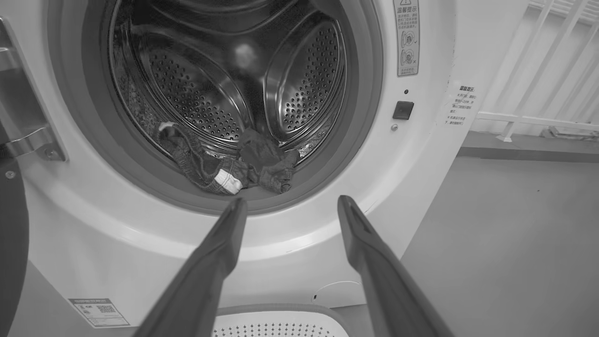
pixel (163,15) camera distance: 47cm
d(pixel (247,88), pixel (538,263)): 106cm
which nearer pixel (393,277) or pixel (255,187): pixel (393,277)
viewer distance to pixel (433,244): 75cm
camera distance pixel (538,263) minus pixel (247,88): 15cm
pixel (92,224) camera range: 28cm
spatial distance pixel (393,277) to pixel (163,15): 64cm
